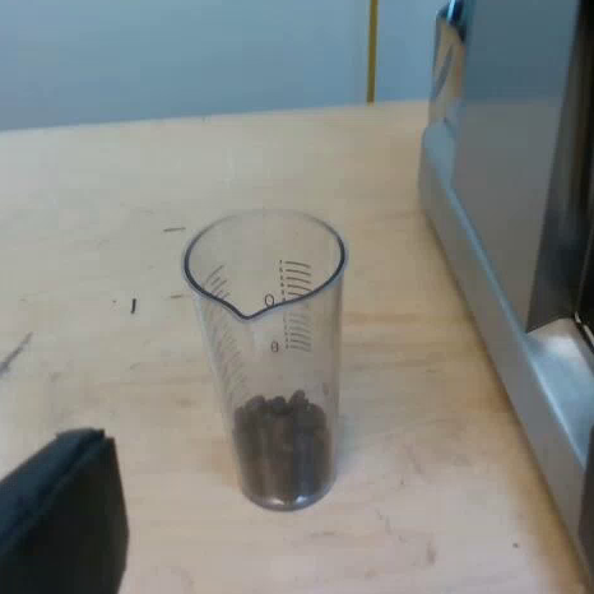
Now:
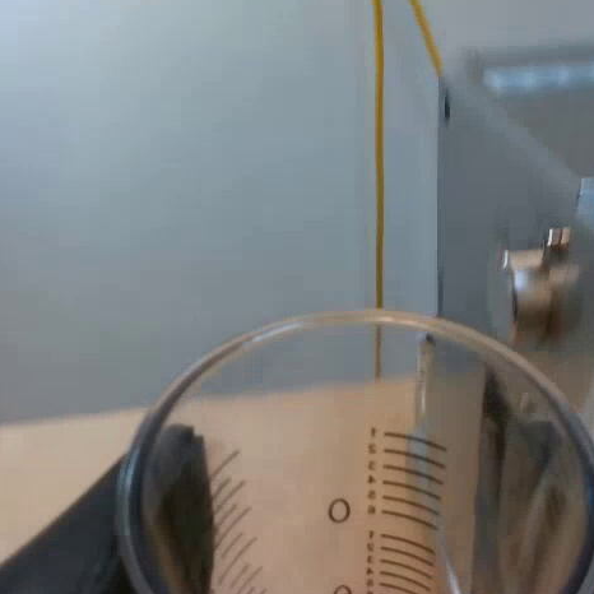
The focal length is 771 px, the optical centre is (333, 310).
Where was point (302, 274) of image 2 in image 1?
[278, 26]
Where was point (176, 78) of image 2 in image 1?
out of view
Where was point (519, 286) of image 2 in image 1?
out of view
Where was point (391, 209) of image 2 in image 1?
out of view
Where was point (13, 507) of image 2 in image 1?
out of view
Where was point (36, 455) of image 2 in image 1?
out of view
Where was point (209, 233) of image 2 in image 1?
out of view
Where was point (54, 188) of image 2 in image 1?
out of view
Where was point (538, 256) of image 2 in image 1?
out of view
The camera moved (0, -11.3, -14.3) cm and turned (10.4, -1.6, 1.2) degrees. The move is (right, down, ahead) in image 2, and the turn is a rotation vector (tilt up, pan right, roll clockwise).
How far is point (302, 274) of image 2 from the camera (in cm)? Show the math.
Match in image 1: (278, 26)
Lens distortion: small
Corrected for the turn = (278, 26) rotated by (-10.4, 1.6, -1.2) degrees = (298, 178)
Shift in y = 178 - 274 = -96 px
Pixels from centre = 178 - 310 = -132 px
Depth = (focal length * move down - pixels from centre * move ahead) / shift = (771 * (-11.3) - (-132) * (-14.3)) / (-96) = (-8712.3 - 1887.6) / (-96) = -10599.9 / (-96) = 110.4 cm
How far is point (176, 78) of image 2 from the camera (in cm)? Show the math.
Match in image 1: out of view, so can't triangulate
Depth by eye ~ 96.2 cm
